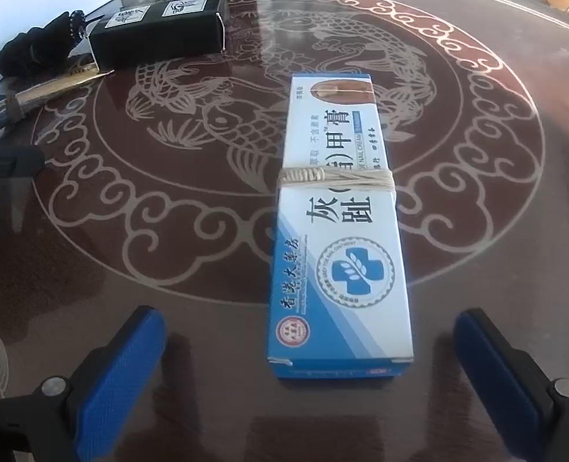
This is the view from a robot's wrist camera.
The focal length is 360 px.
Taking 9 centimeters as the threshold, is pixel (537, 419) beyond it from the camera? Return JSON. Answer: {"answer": false}
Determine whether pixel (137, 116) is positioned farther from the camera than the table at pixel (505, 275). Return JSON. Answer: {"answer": true}
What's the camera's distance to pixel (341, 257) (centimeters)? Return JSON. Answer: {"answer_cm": 11.0}
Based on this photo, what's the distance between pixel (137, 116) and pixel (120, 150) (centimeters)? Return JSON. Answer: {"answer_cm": 3.1}
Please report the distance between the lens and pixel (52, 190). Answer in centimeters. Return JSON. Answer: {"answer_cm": 17.1}
